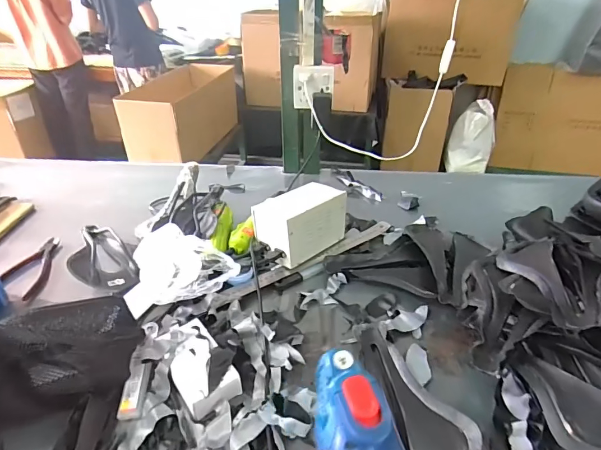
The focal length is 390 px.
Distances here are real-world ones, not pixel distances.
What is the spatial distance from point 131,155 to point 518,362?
2.073 metres

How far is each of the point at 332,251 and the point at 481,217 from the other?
34.2cm

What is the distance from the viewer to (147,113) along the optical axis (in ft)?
6.405

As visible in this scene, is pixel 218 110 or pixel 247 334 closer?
pixel 247 334

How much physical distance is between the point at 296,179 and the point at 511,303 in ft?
2.117

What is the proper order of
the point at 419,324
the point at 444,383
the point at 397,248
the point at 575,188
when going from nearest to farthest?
1. the point at 444,383
2. the point at 419,324
3. the point at 397,248
4. the point at 575,188

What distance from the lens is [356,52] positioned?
101.85 inches

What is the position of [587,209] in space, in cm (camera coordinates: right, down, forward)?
(55.0, -3.0, 75.4)

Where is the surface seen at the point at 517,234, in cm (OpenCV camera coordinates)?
(39.7, 1.7, 72.0)

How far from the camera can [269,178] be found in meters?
1.041

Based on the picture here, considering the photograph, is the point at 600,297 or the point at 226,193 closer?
the point at 600,297

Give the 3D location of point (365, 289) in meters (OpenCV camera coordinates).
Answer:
(0.108, 0.106, 0.651)

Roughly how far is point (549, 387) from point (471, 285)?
194 millimetres

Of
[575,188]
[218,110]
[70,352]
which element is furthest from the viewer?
[218,110]

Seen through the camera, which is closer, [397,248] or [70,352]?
[70,352]

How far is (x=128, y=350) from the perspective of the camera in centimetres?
49.4

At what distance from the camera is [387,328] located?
0.565 metres

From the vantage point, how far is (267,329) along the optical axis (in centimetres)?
54.8

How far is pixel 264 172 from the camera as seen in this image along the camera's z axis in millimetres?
1067

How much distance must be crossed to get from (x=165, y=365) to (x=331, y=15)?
2593mm

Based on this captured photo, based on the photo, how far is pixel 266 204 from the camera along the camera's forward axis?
2.272 ft

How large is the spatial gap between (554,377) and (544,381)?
0.012 m

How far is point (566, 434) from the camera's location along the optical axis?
403 mm
